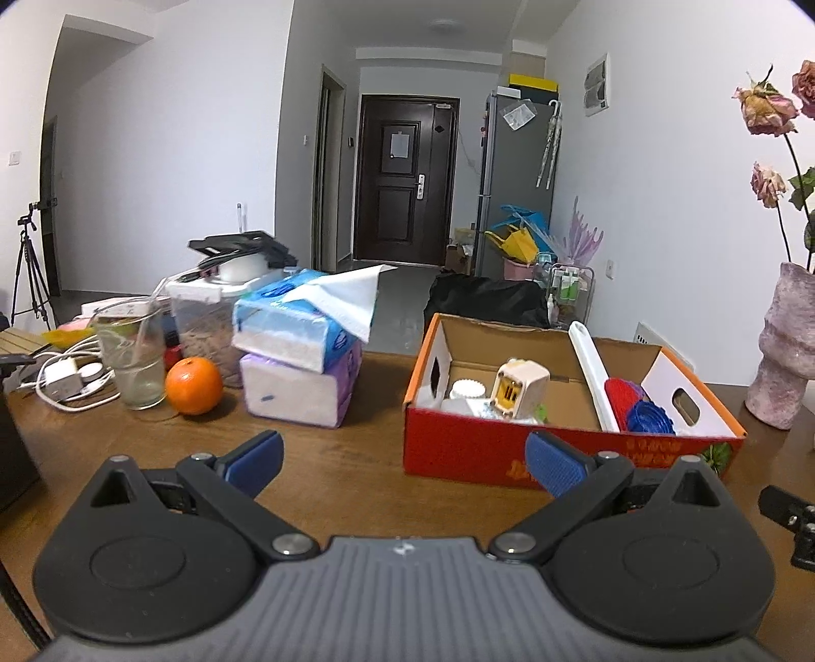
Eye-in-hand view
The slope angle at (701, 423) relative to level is 78 deg.
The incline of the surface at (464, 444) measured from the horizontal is 86 deg.
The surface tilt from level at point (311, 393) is 88 deg.
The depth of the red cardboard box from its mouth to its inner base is 2.7 in.
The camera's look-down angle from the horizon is 21 deg.
